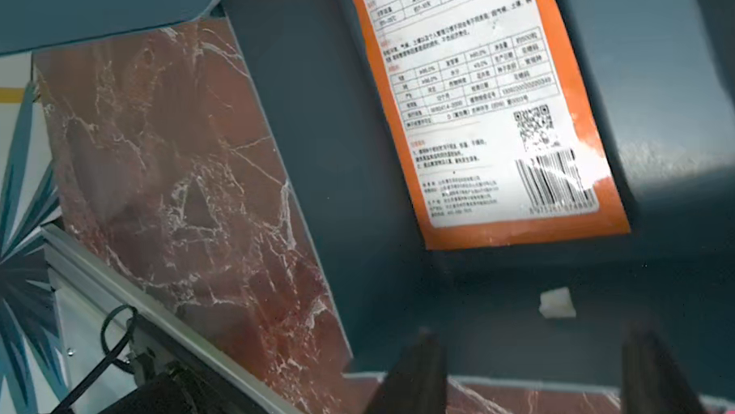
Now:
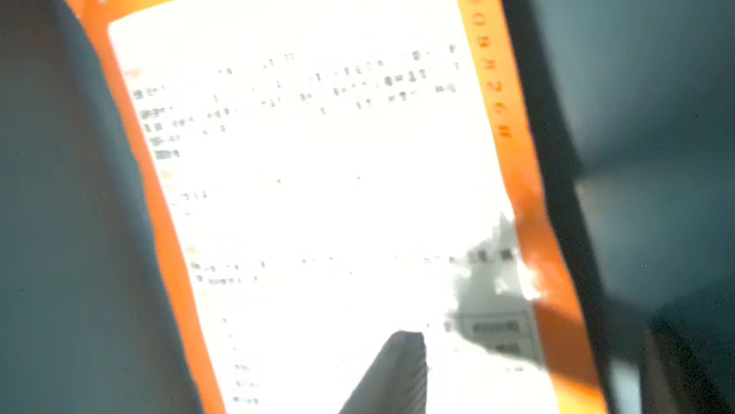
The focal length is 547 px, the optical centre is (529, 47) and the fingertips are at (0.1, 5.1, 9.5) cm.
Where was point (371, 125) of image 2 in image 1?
out of view
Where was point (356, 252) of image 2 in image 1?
[459, 23]
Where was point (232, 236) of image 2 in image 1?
[402, 29]
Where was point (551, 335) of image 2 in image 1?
[550, 36]
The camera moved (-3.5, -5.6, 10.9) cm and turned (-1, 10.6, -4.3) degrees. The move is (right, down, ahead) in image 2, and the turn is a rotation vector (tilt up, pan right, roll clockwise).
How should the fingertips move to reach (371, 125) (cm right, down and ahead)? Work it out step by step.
In image 1: out of view, so can't triangulate
Estimated depth ≈ 10.4 cm
Right of the camera = (x − centre x) × depth / focal length = (371 − 529) × 10.4 / 547 = -3.0 cm
Down from the camera = (y − centre y) × depth / focal length = (125 − 47) × 10.4 / 547 = 1.5 cm
From the fingertips = (right, down, depth) − fingertips = (-3.0, 1.5, 10.4) − (0.1, 5.1, 9.5) = (-3.1, -3.6, 0.9) cm
Would closing now pinch that exact spot? no
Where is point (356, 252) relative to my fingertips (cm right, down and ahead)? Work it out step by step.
In image 1: (459, 23)
Lens distortion: small
With the camera's turn undone = (459, 23) rotated by (1, -10.6, 4.3) degrees = (355, 3)
Shift in y = 3 − 252 = -249 px
Pixels from centre = 3 − 47 = -44 px
Depth = (focal length × move down − pixels from centre × move ahead) / shift = (547 × (-5.6) − (-44) × 10.9) / (-249) = (-3063.2 − (-479.6)) / (-249) = -2583.6 / (-249) = 10.4 cm
Right of the camera ≈ -3.3 cm
Down from the camera ≈ 3.6 cm
From the fingertips = (right, down, depth) − fingertips = (-3.3, 3.6, 10.4) − (0.1, 5.1, 9.5) = (-3.4, -1.5, 0.9) cm
Would closing now pinch that exact spot? maybe
